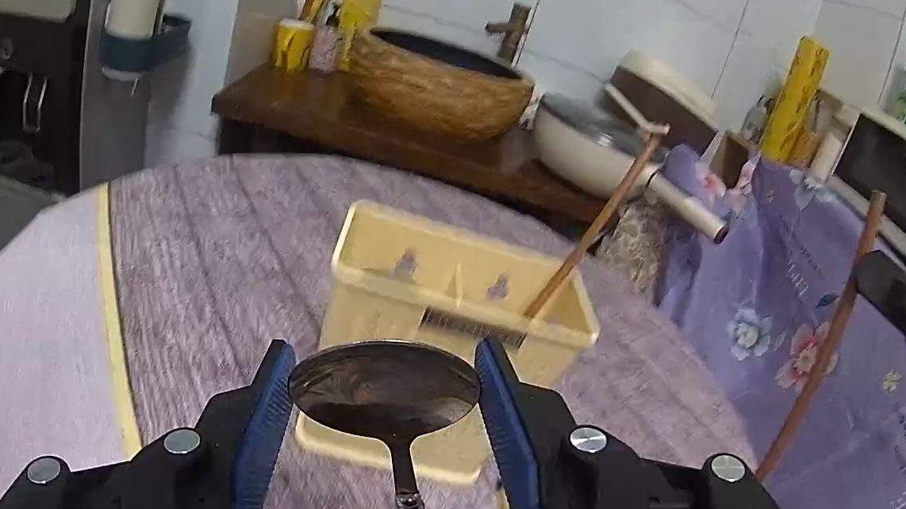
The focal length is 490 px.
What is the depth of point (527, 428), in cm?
8.1
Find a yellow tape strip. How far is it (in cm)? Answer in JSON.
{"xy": [120, 387], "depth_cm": 29.0}
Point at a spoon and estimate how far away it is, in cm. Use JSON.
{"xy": [385, 391], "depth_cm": 10.7}
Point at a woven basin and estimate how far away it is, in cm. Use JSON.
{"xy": [438, 86], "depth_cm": 81.3}
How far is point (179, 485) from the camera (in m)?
0.066
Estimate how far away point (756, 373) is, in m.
0.795
